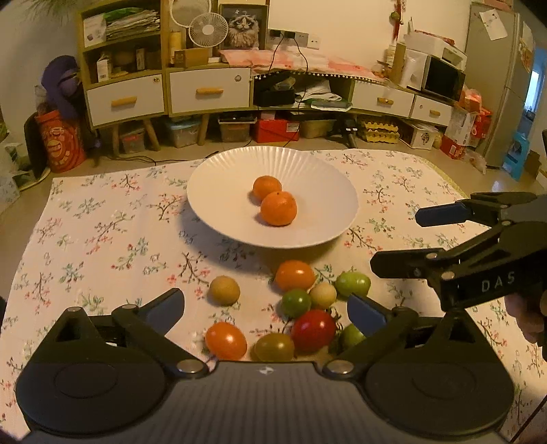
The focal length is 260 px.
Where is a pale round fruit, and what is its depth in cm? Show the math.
Position in the image: (225, 292)
Edge pixels: (209, 290), (240, 290)
Size in the image = 240 - 209 = 31 px
True size ≈ 2.9 cm
Depth = focal length · true size / size in the image = 260 · 2.9 / 31 = 24.3 cm
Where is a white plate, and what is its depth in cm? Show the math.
Position in the image: (219, 188)
Edge pixels: (187, 186), (358, 207)
Size in the image = √((358 - 187)² + (207 - 186)²) = 172 px
True size ≈ 20.5 cm
Depth = focal length · true size / size in the image = 260 · 20.5 / 172 = 31.0 cm
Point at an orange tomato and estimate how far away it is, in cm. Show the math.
Position in the image: (293, 275)
Edge pixels: (275, 276), (314, 274)
Size in the image = √((314 - 275)² + (276 - 274)²) = 39 px
True size ≈ 3.8 cm
Depth = focal length · true size / size in the image = 260 · 3.8 / 39 = 25.3 cm
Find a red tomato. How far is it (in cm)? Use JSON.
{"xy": [314, 330], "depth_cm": 19.0}
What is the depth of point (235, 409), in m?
0.045
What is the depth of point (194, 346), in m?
0.200
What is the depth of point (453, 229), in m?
0.327
